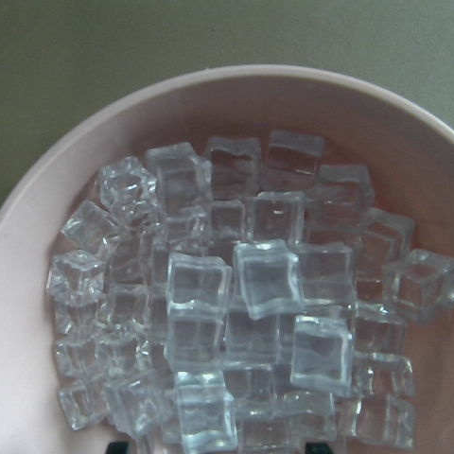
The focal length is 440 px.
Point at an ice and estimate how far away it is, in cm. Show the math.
Location: (422, 281)
Endpoints: (418, 322), (422, 250)
Size in the image = sqrt((422 - 418)**2 + (322 - 250)**2) = 72 px
True size ~ 3.0 cm
Distance = focal length * true size / size in the image = 440 * 3.0 / 72 = 18.3 cm
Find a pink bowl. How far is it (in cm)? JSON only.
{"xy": [425, 167], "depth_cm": 15.7}
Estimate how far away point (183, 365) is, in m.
0.187
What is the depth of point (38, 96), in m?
0.234
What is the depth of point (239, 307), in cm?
18.2
